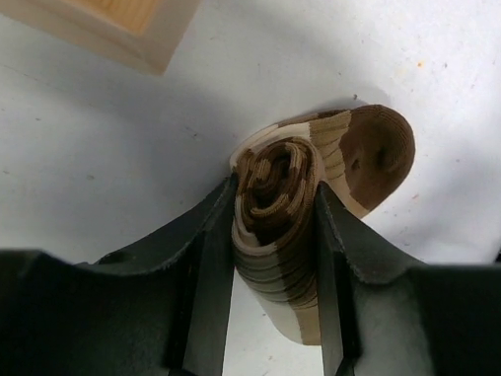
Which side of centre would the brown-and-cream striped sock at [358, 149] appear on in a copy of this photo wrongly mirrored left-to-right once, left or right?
left
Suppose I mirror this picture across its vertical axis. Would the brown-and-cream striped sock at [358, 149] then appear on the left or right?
left
